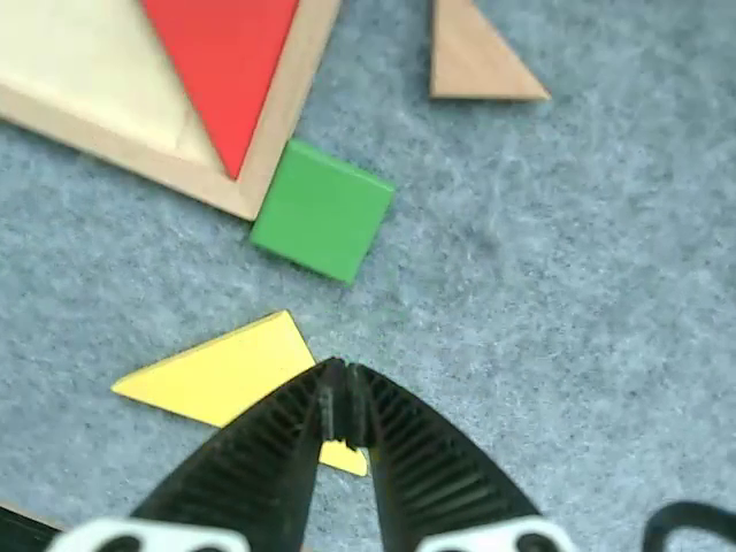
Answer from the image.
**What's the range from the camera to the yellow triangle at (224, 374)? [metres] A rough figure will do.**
About 0.18 m from the camera.

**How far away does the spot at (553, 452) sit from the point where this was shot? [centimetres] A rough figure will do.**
Close to 20 cm.

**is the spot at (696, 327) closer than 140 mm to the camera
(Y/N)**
N

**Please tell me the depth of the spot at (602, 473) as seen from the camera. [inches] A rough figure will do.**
8 in or so.

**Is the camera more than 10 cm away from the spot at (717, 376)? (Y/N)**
Y

